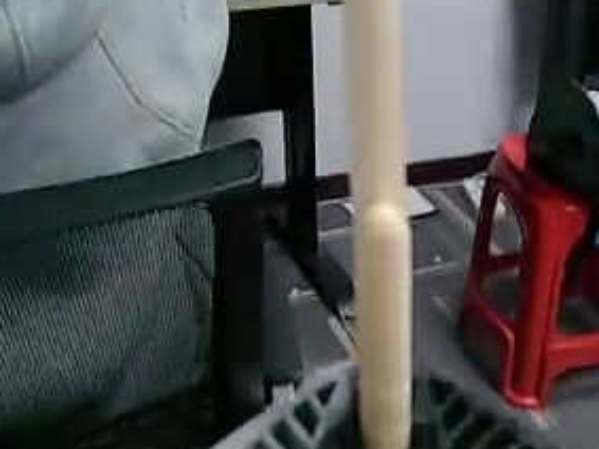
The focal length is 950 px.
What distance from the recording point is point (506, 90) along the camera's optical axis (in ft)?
7.824

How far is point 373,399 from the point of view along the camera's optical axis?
0.387 feet

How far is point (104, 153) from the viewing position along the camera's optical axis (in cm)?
68.5

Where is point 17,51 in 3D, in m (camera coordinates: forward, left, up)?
(0.631, 0.175, 0.109)

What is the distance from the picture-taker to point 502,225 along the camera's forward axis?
205.8 centimetres

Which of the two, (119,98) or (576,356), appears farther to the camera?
(576,356)

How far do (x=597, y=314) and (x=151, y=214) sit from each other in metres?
1.421

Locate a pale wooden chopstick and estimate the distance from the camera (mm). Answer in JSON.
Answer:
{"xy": [369, 83], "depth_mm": 108}

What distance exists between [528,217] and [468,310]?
371 mm

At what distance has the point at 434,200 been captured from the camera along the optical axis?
7.837 ft

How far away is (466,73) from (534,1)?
0.243 m

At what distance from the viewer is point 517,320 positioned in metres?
1.675

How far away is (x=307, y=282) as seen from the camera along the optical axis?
2.044 metres

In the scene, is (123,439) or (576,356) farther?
(576,356)

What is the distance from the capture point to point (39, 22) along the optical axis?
24.99 inches

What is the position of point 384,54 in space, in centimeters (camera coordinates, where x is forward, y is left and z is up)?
(10.5, -0.9, 1.9)

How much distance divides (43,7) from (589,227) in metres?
1.128
